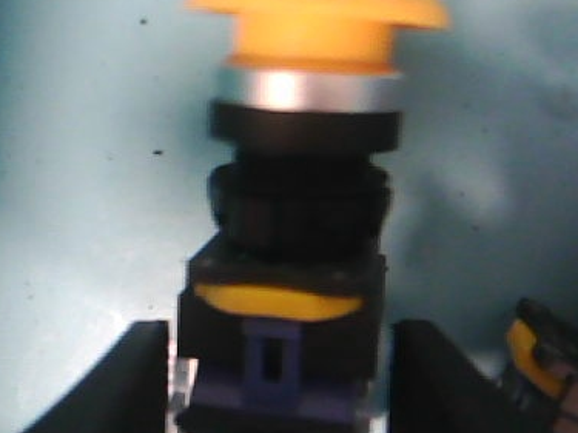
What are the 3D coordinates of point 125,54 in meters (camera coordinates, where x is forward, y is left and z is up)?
(0.139, 0.030, 0.030)

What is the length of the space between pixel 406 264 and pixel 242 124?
0.048 meters

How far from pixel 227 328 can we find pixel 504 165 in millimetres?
59

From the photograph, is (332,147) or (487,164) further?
(487,164)

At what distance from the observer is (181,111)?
0.140m

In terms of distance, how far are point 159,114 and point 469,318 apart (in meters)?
0.068

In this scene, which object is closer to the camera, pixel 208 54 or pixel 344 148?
pixel 344 148

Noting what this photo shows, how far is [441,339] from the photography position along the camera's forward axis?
0.353 ft

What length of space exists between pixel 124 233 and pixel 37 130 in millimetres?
26

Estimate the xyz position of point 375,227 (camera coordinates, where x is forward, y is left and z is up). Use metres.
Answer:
(0.112, -0.013, -0.002)

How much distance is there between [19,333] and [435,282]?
0.083m

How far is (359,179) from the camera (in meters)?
0.107

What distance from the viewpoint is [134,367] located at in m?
0.097

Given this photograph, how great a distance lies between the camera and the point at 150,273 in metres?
0.146

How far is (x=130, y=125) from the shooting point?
142 millimetres

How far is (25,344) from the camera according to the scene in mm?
153

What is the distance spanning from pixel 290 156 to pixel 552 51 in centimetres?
5.4

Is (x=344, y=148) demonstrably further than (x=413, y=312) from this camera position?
No

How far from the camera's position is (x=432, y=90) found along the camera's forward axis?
0.435ft

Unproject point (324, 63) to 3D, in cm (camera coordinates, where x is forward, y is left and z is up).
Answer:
(10.4, -0.5, 2.1)

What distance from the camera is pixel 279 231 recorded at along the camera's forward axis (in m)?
0.102
